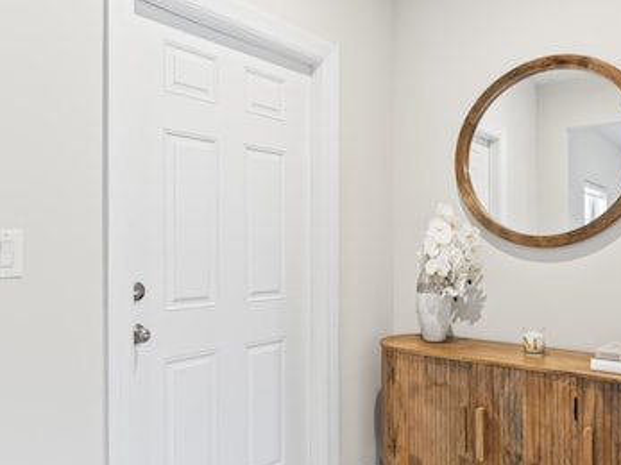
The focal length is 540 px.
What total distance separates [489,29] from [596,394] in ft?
5.27

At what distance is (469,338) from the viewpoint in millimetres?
2385

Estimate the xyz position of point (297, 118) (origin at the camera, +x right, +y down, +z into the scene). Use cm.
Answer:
(-5, -49, 234)

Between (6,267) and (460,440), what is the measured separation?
5.38 ft

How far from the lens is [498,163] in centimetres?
237

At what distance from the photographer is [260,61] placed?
7.19 feet

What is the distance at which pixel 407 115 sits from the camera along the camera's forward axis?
2.68m

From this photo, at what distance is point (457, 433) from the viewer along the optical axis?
2011mm

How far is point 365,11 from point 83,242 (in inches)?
69.2

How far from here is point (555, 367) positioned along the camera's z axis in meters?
1.79

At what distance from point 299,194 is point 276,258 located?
1.00 feet

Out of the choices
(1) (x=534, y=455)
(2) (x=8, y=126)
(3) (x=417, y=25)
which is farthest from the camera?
(3) (x=417, y=25)

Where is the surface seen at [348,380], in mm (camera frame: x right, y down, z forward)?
(177, 683, 2445)

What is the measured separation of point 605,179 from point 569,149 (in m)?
0.20

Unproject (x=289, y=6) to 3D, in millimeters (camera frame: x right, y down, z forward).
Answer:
(-83, -914, 2211)

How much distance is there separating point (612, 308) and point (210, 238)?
1563mm

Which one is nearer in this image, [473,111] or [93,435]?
[93,435]

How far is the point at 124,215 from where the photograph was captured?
5.38 feet

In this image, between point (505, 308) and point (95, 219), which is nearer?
point (95, 219)

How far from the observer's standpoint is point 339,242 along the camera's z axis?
94.1 inches

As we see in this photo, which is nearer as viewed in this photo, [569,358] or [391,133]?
[569,358]

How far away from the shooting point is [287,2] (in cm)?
221

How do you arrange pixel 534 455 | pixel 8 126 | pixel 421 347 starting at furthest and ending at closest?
pixel 421 347 → pixel 534 455 → pixel 8 126
